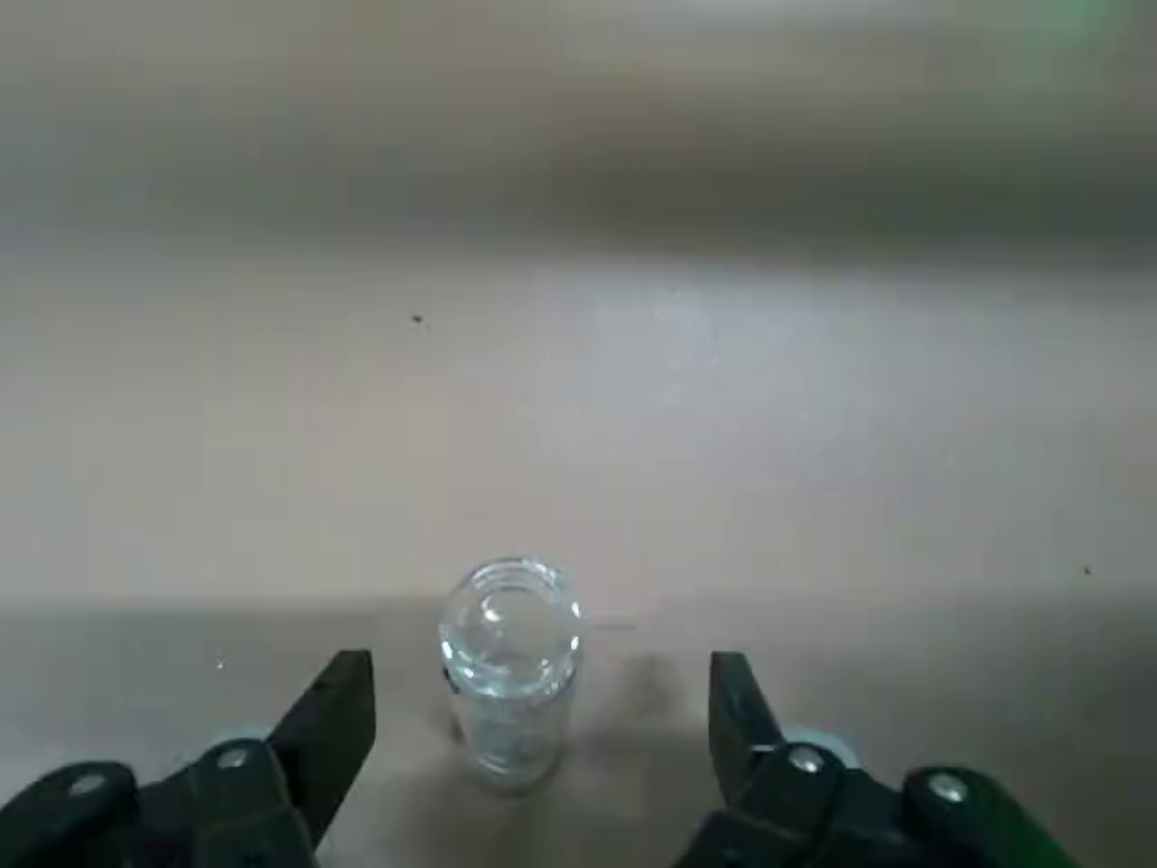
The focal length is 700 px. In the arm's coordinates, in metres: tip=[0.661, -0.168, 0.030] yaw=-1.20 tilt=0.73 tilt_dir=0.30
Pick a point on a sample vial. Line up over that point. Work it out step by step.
Sample vial: at (516, 679)
Where the gripper would land: (544, 671)
Gap right in the image ≈ -0.005 m
Gap up in the image ≈ -0.008 m
Image right, in the arm's axes = (cos(yaw), sin(yaw)) = (cos(-1.20), sin(-1.20)) = (0.362, -0.932)
Image up, in the arm's axes = (-sin(yaw), cos(yaw)) = (0.932, 0.362)
Move = gap right · image right + gap up · image up = -0.005 · (0.362, -0.932) + (-0.008) · (0.932, 0.362) = (-0.009, 0.002) m
New position = tip + move = (0.661, -0.168) + (-0.009, 0.002) = (0.652, -0.166) m
Distance to move = √((-0.009)² + 0.002²) = 0.009 m
Lined up before moving (within 0.02 m)? 0.009 < 0.02, so yes
